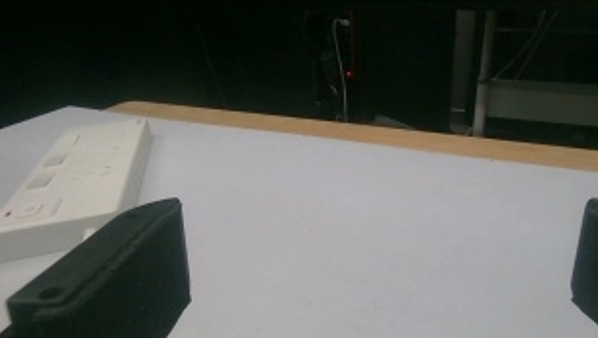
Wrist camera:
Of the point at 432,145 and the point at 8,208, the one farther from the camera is the point at 432,145.
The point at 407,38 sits 195.9 centimetres from the camera.
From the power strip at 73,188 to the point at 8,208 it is 4.4 centimetres.
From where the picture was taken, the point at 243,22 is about 158.2 centimetres away.
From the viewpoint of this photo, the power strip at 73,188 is 35.3 centimetres away.
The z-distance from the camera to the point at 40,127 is 58.4 centimetres.
